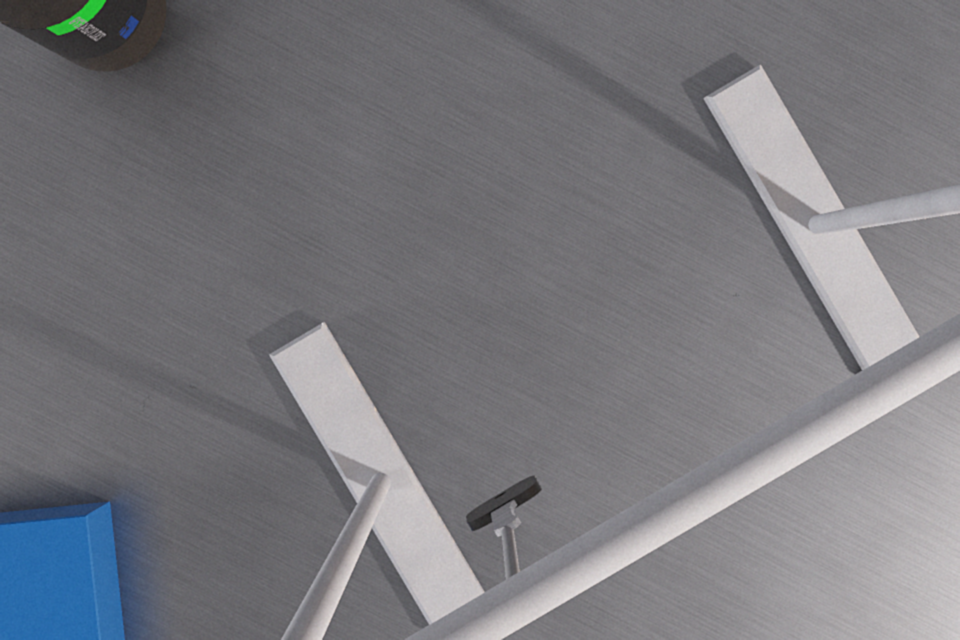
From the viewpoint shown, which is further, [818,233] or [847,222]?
[818,233]

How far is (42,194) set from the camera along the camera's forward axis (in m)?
0.700

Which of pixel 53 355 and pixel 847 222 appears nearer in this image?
pixel 847 222

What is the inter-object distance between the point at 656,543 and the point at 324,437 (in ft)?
1.401

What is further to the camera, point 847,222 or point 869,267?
point 869,267

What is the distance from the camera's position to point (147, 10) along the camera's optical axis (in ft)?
2.174

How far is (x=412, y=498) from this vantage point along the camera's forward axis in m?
0.692

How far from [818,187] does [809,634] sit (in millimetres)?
218

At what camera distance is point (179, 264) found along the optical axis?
70.1 centimetres

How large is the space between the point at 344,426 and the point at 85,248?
153mm

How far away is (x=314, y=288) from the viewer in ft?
2.301

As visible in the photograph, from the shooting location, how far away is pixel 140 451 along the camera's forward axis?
70.3 centimetres

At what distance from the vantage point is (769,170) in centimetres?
68.8

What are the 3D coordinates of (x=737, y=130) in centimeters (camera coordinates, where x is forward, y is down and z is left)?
(68.8, -9.0, -12.3)

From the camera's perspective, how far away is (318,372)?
0.690 m

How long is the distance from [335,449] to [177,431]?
0.079 meters

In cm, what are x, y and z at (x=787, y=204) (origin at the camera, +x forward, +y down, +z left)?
(68.9, -5.5, -14.7)
